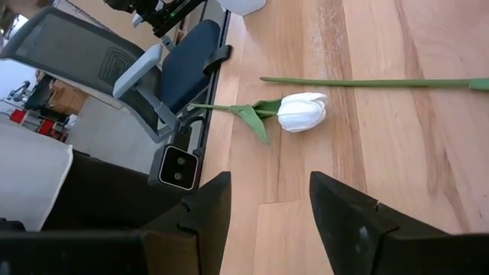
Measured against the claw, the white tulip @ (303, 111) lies right.
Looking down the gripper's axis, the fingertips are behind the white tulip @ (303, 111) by 92 millimetres.
